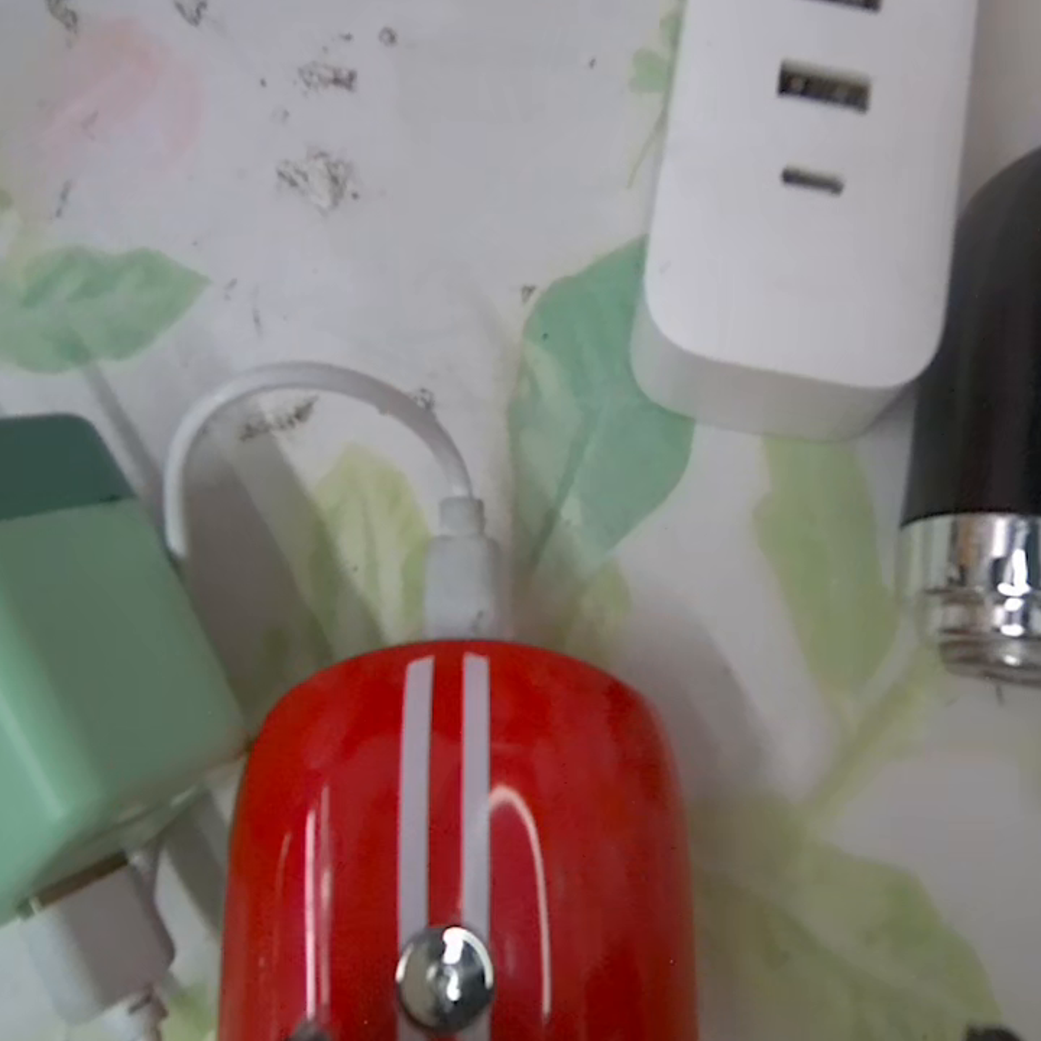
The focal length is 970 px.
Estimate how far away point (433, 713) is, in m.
0.105
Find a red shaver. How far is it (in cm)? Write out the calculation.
Position in the image: (454, 845)
Edge pixels: (221, 993), (694, 974)
Size in pixels = √((694 - 221)² + (993 - 974)²) = 473 px
Actual size ≈ 5.1 cm
Distance = focal length × actual size / size in pixels = 970 × 5.1 / 473 = 10.5 cm
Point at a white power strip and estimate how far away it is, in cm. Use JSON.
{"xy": [820, 86], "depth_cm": 13.3}
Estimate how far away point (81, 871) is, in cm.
11.4
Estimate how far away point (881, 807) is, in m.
0.142
